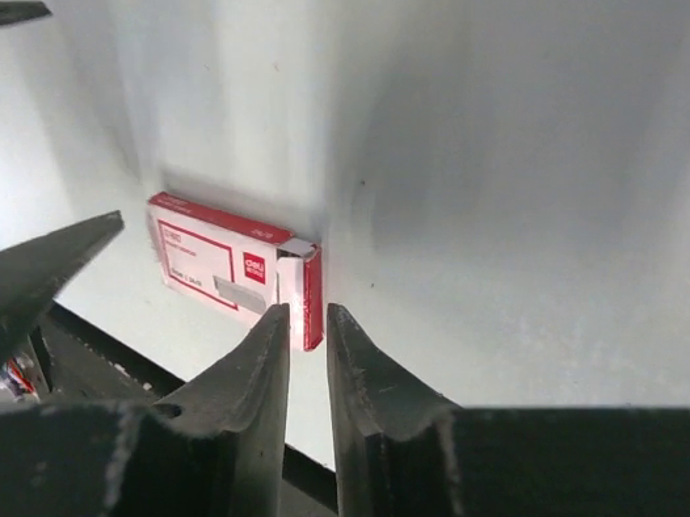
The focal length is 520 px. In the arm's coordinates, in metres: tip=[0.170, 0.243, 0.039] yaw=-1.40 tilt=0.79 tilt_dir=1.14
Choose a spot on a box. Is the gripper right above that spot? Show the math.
Box: at (243, 265)
Spot straight below the gripper: (338, 293)
Gap right in the image ~ -0.031 m
Gap up in the image ~ 0.003 m
Image right, in the arm's axes = (cos(yaw), sin(yaw)) = (cos(-1.40), sin(-1.40)) = (0.170, -0.985)
Image up, in the arm's axes = (-sin(yaw), cos(yaw)) = (0.985, 0.170)
Move = gap right * image right + gap up * image up = -0.031 * (0.170, -0.985) + 0.003 * (0.985, 0.170) = (-0.002, 0.031) m
Target = tip + move = (0.170, 0.243) + (-0.002, 0.031) = (0.168, 0.274) m
Distance to move = sqrt((-0.002)**2 + 0.031**2) = 0.031 m
Lined up (within 0.02 m)? 0.031 >= 0.02, so no
